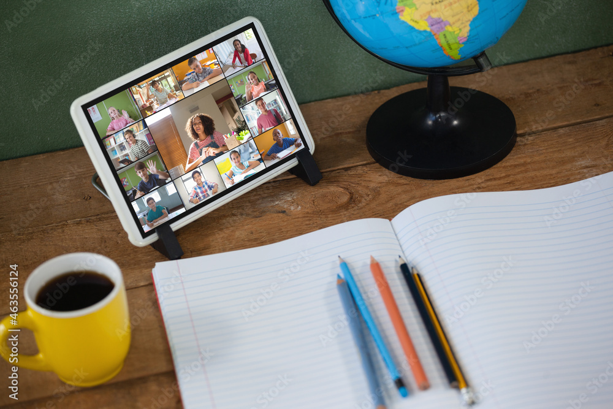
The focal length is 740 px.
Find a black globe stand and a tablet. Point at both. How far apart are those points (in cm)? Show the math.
Black globe stand: at (441, 131), depth ≈ 87.6 cm
Tablet: at (192, 129), depth ≈ 80.0 cm
Gap across the image ≈ 28.3 cm
Depth gap = 87.6 − 80.0 = 7.6 cm
Distance = √(gap across the image² + depth gap²) = √(28.3² + 7.6²) = 29.3 cm
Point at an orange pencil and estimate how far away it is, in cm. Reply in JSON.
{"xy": [398, 325], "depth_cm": 67.6}
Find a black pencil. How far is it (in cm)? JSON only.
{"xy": [428, 324], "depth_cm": 67.9}
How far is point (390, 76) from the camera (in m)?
1.029
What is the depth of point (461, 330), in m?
0.674
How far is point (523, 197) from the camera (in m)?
0.782
